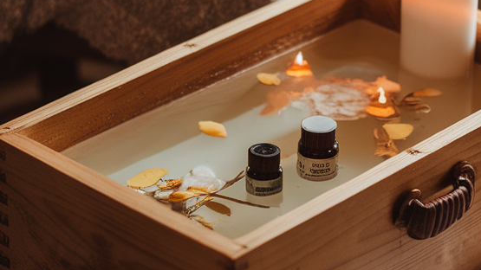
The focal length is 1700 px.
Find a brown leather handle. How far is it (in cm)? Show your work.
Pixel: (437, 208)
Endpoints: (404, 227), (476, 179)
Apparent span = √((476 - 404)² + (227 - 179)²) = 87 px
True span ≈ 6.7 cm
Distance from the camera = focal length × true span / apparent span = 1700 × 6.7 / 87 = 130.9 cm
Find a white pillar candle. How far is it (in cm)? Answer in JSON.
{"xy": [440, 3], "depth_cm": 150.6}
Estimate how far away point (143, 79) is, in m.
1.435
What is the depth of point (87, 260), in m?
1.327
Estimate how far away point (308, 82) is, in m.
1.527
